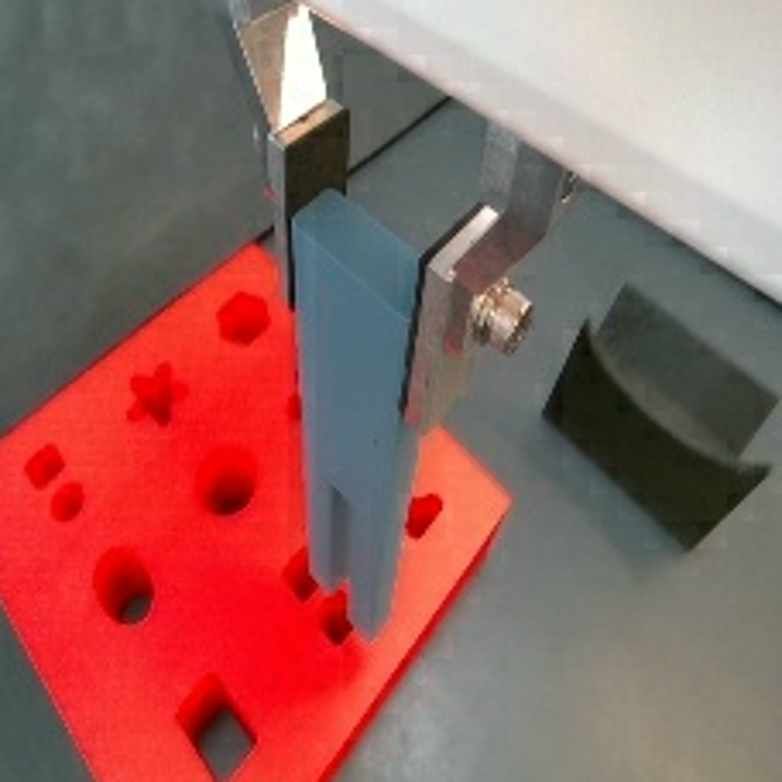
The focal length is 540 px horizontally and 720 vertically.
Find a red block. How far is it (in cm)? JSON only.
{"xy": [138, 536], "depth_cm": 29.2}
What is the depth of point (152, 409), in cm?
35.2
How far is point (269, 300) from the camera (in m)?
0.370
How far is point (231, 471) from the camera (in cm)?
33.3
